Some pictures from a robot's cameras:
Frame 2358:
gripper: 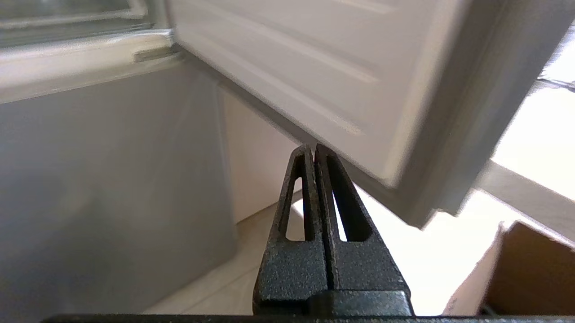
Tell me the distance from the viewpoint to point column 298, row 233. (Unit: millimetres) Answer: approximately 1185 millimetres
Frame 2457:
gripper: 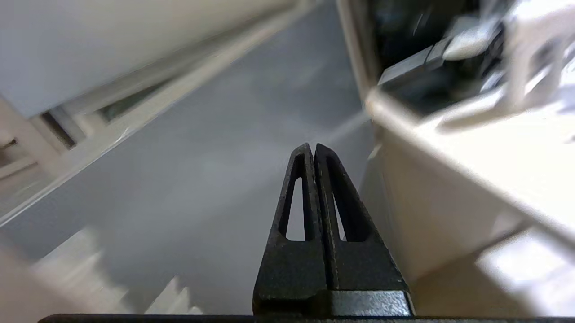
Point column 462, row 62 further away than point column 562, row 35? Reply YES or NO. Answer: YES
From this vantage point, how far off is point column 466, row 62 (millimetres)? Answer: approximately 695 millimetres
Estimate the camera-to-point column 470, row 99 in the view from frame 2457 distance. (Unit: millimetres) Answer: approximately 702 millimetres
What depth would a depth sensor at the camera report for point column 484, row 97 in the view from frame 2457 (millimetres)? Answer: approximately 683 millimetres
